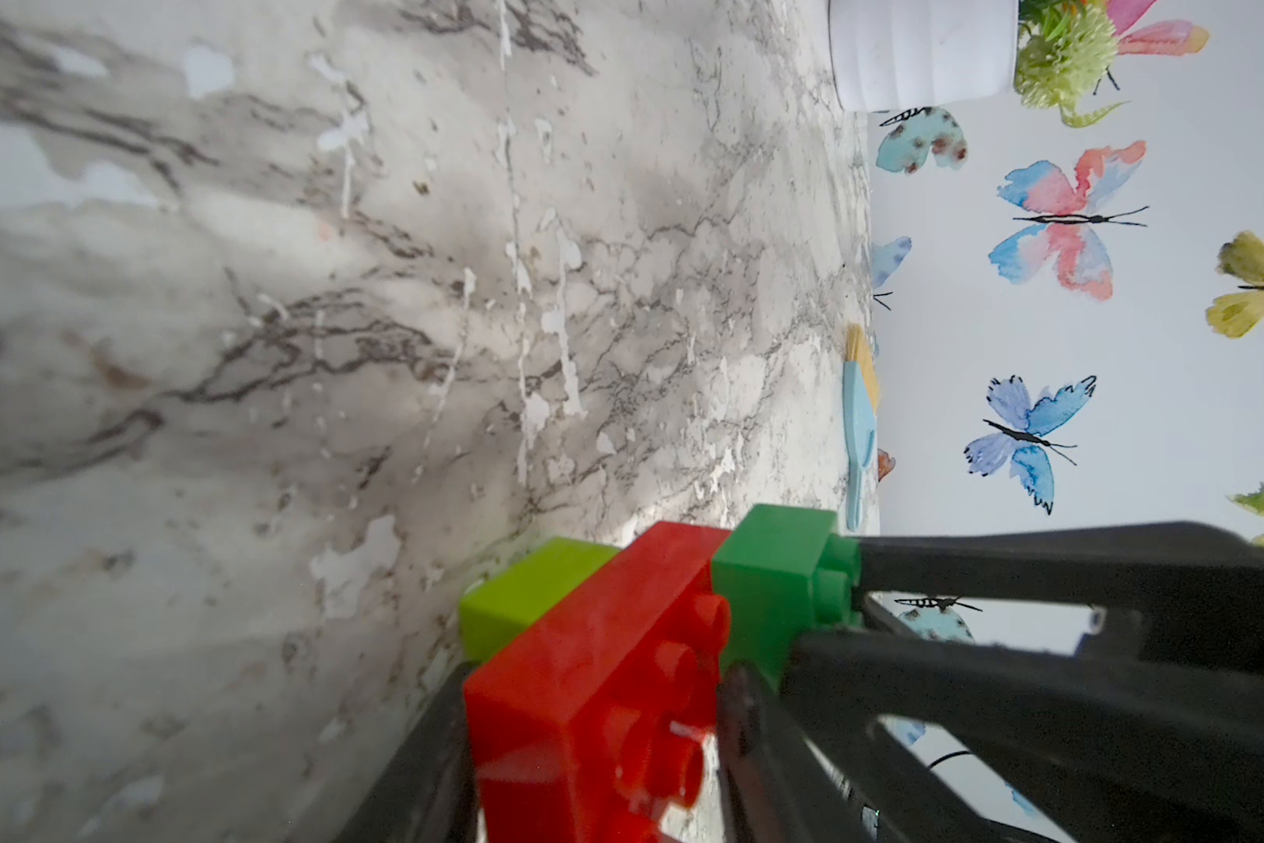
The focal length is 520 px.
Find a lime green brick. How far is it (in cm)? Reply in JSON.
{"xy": [526, 598], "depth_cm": 8.8}
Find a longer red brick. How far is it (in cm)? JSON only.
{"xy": [598, 663], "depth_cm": 7.1}
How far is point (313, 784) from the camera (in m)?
0.073
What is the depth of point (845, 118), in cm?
42.2
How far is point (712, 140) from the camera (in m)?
0.196
